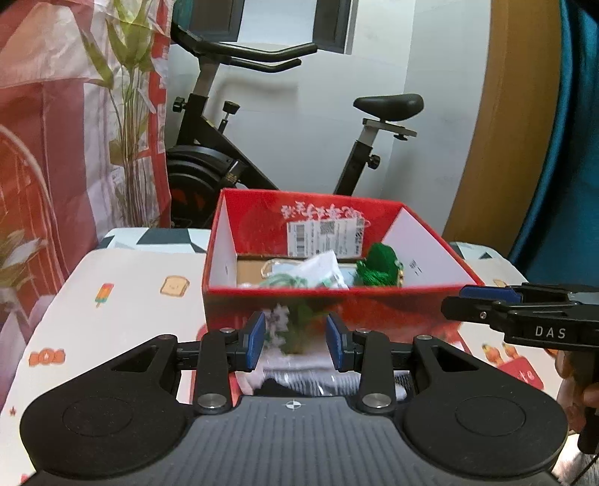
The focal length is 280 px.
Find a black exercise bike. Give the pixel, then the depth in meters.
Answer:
[232,165], 0.895 meters

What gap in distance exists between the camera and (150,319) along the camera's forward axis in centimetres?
33.4

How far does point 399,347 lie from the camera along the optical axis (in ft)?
0.312

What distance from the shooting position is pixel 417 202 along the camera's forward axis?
988 mm

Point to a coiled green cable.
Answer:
(282, 280)

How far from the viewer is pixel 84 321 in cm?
29.9

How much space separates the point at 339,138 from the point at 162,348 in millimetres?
1220

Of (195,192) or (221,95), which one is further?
(221,95)

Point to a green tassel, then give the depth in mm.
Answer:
(378, 265), 401 mm

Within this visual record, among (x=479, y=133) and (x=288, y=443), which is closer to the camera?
(x=288, y=443)

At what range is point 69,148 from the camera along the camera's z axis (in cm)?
31.2

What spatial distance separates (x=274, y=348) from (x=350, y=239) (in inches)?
10.46

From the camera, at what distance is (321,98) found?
3.460ft

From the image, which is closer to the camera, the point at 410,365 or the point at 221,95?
the point at 410,365

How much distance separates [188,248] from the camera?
49.2 cm

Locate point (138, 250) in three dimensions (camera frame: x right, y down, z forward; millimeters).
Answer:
(-286, -3, 460)

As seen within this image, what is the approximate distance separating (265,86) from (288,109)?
14.3cm

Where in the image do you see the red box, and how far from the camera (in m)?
(393, 310), 0.259 m

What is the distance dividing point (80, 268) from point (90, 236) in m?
0.073

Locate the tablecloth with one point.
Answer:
(131, 292)

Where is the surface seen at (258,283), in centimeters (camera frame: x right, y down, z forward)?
(-5.4, 4.8, 42.1)

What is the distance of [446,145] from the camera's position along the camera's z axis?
2.592 ft
